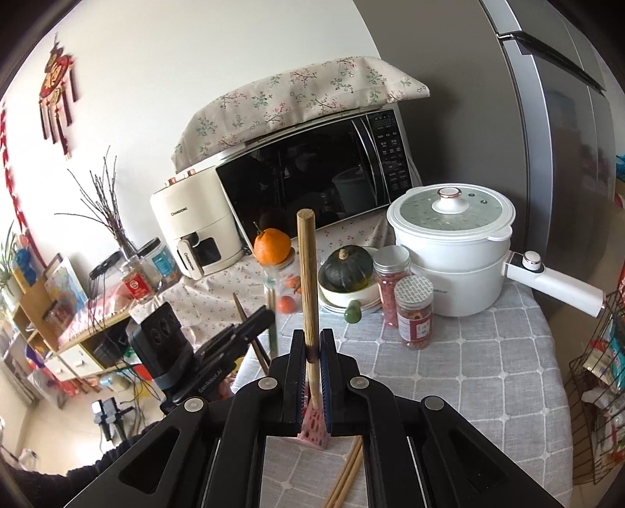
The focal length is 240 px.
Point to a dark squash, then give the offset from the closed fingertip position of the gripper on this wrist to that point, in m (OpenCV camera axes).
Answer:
(344, 269), offset (0.055, -0.046, 0.321)

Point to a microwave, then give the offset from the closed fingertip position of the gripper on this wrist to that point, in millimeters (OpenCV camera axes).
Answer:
(313, 179), offset (-4, -254, 391)

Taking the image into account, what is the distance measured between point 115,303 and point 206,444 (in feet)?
3.203

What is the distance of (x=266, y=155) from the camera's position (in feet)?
1.544

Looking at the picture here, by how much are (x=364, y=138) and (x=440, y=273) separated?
34.7 centimetres

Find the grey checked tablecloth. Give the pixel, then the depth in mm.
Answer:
[488,383], 258 mm

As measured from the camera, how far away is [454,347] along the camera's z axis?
333 mm

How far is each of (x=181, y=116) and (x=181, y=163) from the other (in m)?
0.452

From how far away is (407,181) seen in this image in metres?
0.540

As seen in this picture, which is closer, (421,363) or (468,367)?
(468,367)

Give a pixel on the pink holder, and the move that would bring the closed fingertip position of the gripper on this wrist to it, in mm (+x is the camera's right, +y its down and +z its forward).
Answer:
(315, 424), offset (0, 150, 130)

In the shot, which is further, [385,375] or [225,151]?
[225,151]

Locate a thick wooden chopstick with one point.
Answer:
(307, 273)

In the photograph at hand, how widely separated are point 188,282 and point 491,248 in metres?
0.746

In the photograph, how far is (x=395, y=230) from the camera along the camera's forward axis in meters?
0.364

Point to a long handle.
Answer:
(563, 287)

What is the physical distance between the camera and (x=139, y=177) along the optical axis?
27.12 inches

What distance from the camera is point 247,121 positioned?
0.407 metres

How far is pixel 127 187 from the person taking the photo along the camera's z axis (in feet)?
2.271

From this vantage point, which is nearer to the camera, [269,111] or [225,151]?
[269,111]

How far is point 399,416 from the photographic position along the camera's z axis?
0.057 m

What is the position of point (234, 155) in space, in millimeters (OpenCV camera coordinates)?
(-175, -264, 464)

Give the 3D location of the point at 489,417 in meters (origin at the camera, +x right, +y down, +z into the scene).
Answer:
(0.238, 0.193, 0.219)
